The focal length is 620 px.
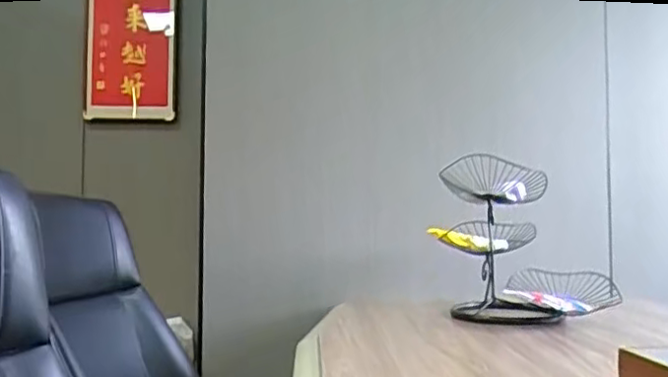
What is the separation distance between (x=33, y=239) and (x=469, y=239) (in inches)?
42.14

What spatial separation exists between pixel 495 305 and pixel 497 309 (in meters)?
0.019

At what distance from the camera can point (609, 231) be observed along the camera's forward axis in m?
1.944

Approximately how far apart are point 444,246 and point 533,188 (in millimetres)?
278

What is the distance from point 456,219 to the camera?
1544mm

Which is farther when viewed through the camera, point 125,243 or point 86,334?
point 125,243

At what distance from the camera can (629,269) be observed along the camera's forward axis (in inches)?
77.69

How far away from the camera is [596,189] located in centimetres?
192.2

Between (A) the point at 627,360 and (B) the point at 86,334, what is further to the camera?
(B) the point at 86,334

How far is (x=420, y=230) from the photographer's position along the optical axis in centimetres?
166.0

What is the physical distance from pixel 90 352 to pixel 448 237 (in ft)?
2.987

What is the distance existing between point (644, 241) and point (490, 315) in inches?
34.70

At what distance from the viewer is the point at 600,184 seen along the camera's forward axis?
192.4cm

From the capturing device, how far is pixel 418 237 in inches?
63.89

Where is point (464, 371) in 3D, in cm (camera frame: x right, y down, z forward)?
(20.6, 28.9, 97.6)

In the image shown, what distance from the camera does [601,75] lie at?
1.839 m

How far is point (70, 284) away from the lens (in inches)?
57.85

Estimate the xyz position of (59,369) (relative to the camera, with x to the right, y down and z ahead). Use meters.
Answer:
(-0.374, 0.246, 0.841)

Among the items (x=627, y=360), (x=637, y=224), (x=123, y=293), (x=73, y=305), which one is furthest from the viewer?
(x=637, y=224)

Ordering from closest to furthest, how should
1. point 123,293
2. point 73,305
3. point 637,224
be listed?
point 73,305
point 123,293
point 637,224

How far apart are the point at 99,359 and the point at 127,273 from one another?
8.50 inches

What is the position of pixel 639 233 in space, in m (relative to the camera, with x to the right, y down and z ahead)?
(0.974, 0.143, 1.964)
